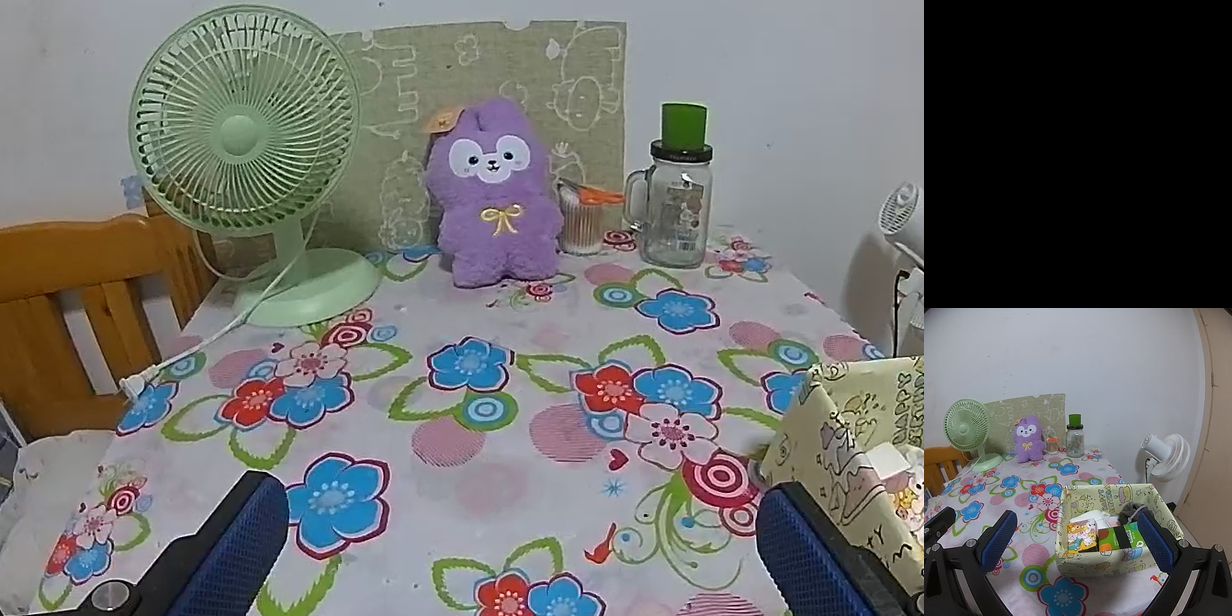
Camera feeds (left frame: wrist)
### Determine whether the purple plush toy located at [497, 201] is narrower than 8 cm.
No.

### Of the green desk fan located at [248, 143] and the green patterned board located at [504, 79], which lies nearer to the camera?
The green desk fan.

